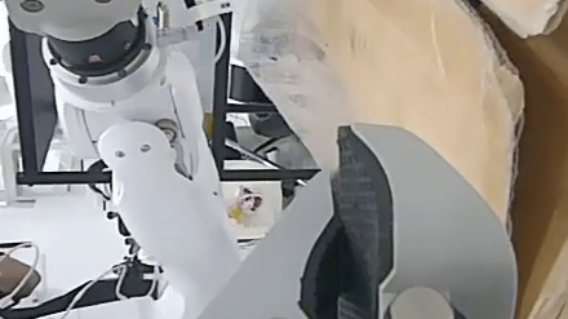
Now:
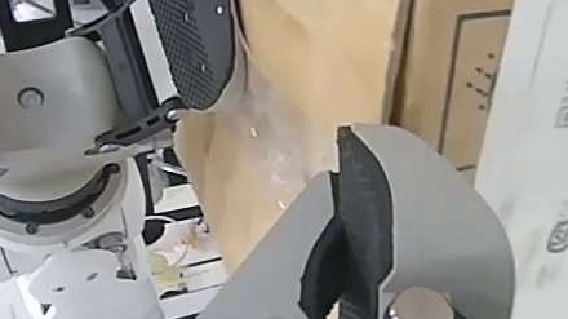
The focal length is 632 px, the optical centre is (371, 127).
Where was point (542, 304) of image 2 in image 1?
out of view
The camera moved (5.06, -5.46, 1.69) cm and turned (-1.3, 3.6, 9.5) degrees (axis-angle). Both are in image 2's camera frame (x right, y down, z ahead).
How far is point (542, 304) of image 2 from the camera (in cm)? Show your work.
Same point in image 1: out of view, so can't triangulate
Depth ≈ 16.8 cm
